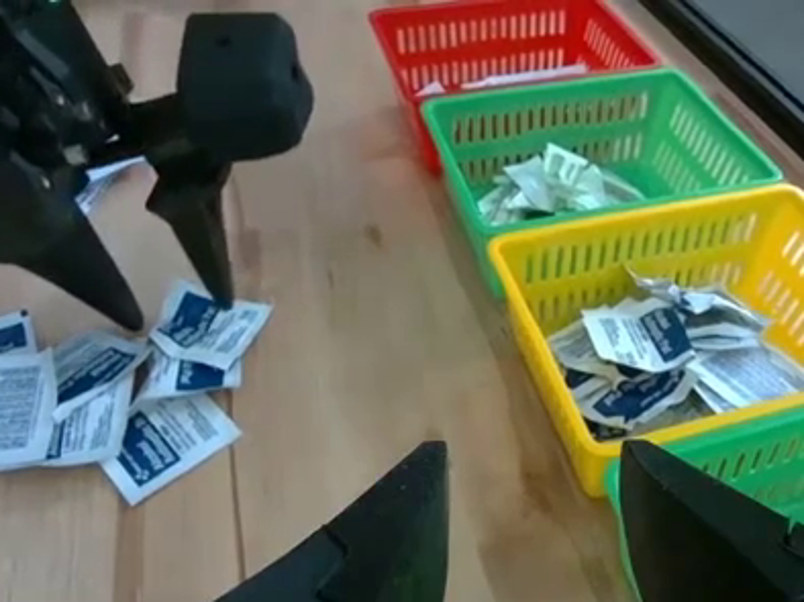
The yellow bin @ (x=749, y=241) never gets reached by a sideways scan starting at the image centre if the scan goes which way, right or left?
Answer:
left
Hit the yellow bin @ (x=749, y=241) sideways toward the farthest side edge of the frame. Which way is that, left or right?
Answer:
left
